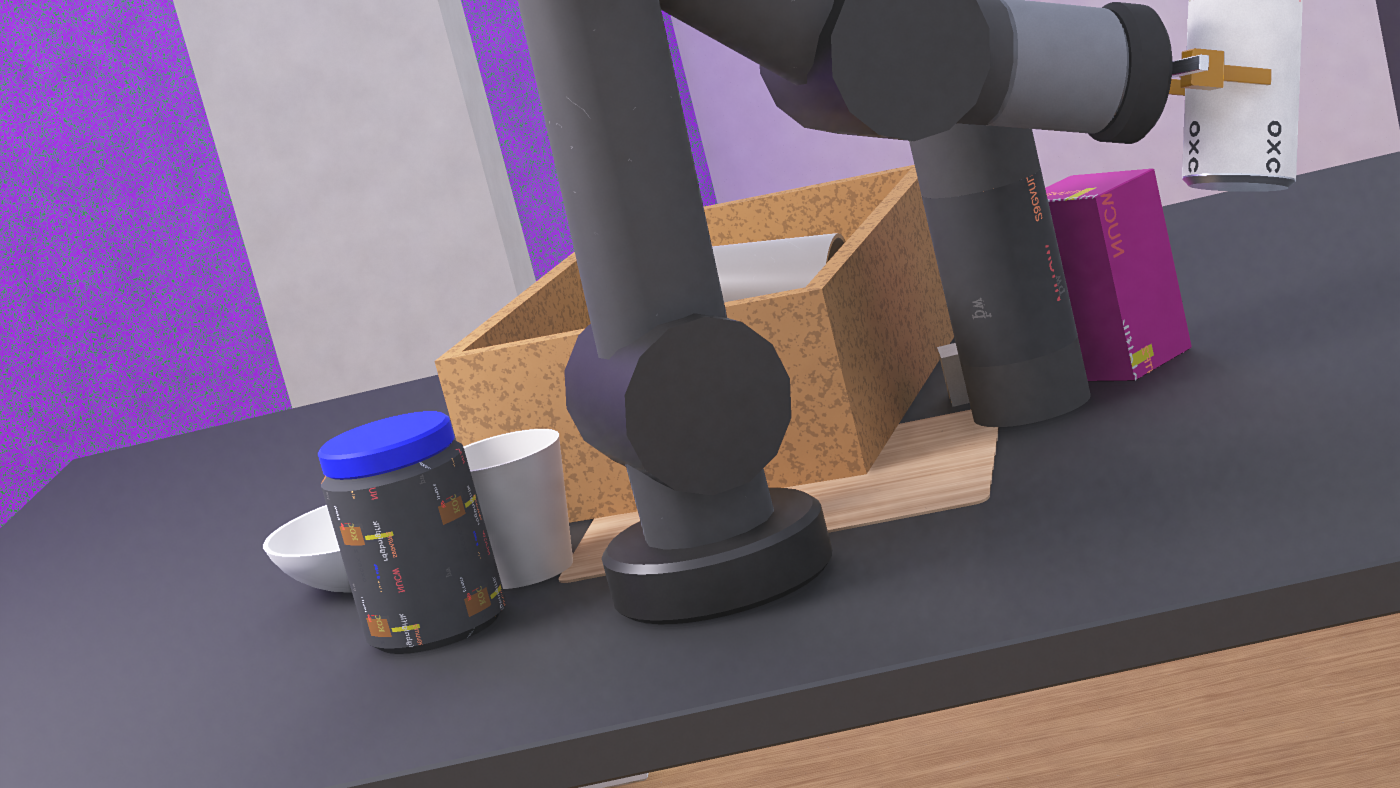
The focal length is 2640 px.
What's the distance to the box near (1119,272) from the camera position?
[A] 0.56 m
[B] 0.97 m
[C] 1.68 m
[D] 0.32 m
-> C
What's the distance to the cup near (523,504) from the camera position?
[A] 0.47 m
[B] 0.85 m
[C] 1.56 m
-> C
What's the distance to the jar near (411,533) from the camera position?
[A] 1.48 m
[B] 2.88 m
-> A
